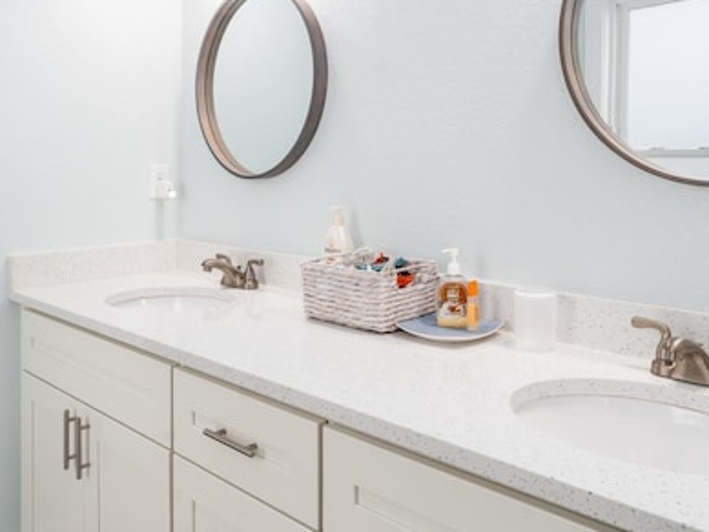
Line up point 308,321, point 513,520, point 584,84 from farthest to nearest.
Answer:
point 308,321 → point 584,84 → point 513,520

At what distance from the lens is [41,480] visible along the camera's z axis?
6.29ft

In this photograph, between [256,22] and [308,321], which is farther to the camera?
[256,22]

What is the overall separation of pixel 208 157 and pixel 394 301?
1.04 metres

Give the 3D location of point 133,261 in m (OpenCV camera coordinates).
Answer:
(-0.69, -0.01, 2.27)

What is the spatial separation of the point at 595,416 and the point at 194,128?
1.63 metres

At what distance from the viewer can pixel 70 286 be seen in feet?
6.76

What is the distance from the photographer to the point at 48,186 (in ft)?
6.84

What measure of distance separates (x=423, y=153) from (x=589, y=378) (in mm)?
691

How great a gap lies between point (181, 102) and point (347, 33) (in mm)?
761

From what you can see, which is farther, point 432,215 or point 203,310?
point 203,310

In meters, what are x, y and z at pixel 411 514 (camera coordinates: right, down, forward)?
(0.08, 0.34, 0.94)

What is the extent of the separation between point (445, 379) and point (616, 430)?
0.29 meters

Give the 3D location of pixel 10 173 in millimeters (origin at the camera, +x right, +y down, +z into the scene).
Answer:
(-939, -248, 2007)

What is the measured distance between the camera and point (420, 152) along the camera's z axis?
1.65 meters

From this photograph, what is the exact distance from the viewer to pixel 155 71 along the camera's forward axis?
7.55ft

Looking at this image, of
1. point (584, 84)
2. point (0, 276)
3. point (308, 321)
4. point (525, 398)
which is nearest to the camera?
point (525, 398)

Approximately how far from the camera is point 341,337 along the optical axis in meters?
1.46

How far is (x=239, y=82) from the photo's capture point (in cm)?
215

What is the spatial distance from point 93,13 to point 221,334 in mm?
1205

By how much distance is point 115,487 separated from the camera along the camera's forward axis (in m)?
1.59

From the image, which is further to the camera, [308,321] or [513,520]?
[308,321]

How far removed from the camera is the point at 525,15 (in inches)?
56.7
